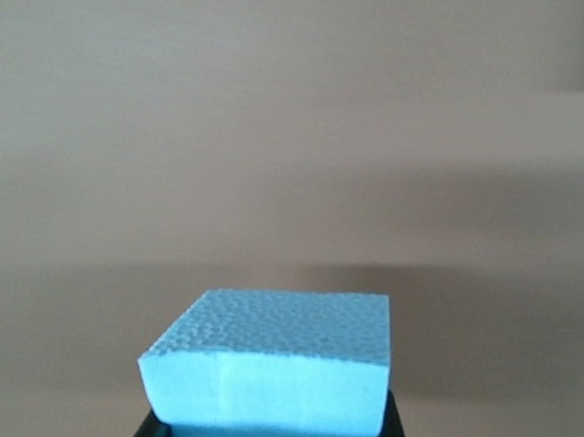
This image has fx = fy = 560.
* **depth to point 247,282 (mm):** 277
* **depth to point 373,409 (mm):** 128
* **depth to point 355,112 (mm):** 256
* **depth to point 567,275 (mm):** 259
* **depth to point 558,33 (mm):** 239
